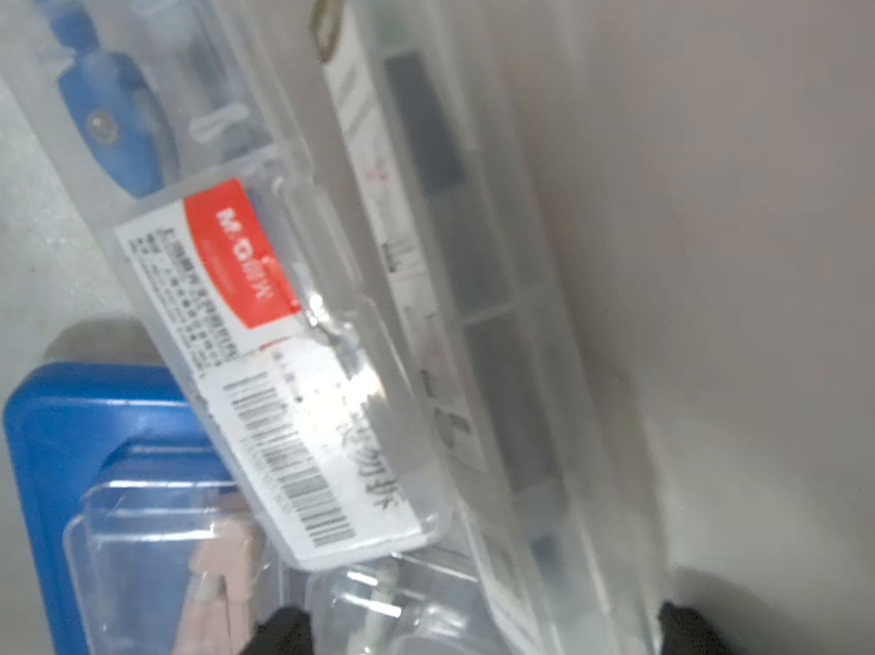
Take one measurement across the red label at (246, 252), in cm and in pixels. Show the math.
Physical size ~ 1.0 cm
Edge pixels: (207, 272), (269, 242)
Apparent size = sqrt((269 - 207)**2 + (272 - 242)**2) = 69 px
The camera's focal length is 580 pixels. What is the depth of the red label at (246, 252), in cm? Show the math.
Distance from the camera = focal length * physical size / apparent size = 580 * 1.0 / 69 = 8.4 cm
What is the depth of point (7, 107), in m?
0.095
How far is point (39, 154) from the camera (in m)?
0.098
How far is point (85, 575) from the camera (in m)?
0.125
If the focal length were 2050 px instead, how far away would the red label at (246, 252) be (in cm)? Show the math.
Distance from the camera = focal length * physical size / apparent size = 2050 * 1.0 / 69 = 29.7 cm
